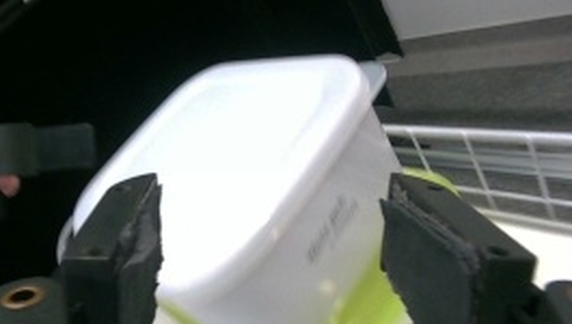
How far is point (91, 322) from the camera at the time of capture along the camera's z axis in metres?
0.069

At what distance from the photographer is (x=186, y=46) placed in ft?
4.464

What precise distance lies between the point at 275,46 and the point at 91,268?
1.534 metres

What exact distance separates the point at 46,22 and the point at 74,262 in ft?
3.945

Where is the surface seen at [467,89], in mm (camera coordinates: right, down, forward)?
(623, -249, 1724)

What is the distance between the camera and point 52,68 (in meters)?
1.106

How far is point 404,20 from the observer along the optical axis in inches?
75.16

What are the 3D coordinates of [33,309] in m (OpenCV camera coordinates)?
(-0.037, 0.021, 0.063)

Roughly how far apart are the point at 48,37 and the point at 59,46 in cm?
3.2

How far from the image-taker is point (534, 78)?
1608 mm

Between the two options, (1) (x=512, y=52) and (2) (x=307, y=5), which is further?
(1) (x=512, y=52)

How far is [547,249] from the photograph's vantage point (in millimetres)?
214

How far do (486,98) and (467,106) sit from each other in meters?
0.063

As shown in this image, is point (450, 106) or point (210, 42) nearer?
point (210, 42)

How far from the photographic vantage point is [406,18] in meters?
1.897

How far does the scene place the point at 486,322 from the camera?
0.070m

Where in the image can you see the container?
(262, 217)

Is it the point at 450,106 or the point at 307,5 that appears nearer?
the point at 307,5
